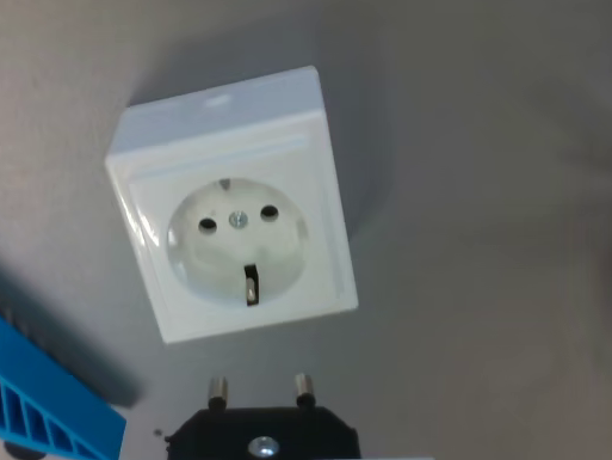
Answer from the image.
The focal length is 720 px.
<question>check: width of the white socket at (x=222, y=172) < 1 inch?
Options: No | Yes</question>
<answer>No</answer>
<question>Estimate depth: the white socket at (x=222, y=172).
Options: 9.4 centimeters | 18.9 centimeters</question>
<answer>18.9 centimeters</answer>
